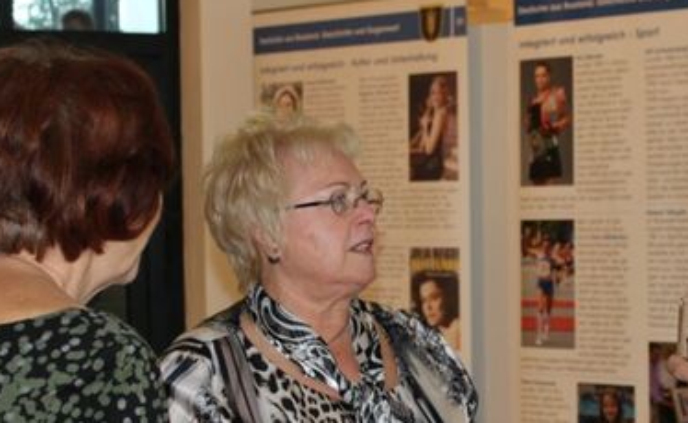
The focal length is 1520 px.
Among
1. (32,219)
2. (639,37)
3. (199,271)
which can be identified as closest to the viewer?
(32,219)

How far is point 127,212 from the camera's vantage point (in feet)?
5.53

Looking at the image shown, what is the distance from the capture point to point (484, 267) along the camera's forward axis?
5.54 meters

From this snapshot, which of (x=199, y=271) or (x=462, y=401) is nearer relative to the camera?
(x=462, y=401)

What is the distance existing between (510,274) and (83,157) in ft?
12.6

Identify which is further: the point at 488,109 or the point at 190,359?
the point at 488,109

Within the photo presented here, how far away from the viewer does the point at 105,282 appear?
175 centimetres

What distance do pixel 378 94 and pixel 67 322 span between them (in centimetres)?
426

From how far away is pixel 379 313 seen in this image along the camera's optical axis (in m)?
2.68

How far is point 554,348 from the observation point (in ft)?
17.1

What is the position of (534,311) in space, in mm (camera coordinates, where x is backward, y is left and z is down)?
(-5289, -665, 350)

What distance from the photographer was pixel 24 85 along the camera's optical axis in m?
1.67

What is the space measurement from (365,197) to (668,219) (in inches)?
100

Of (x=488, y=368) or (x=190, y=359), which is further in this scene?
(x=488, y=368)

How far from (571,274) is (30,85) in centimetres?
372

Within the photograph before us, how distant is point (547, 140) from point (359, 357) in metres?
2.85

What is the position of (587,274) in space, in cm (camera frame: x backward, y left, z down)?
(-515, -83, 22)

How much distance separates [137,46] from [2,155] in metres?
5.56

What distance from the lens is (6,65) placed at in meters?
1.70

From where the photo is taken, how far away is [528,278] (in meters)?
5.32

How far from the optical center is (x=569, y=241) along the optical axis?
520cm

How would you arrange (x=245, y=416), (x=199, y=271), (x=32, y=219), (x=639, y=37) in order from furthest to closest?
1. (x=199, y=271)
2. (x=639, y=37)
3. (x=245, y=416)
4. (x=32, y=219)

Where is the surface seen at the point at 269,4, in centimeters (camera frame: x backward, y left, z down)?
(-714, 34, -96)
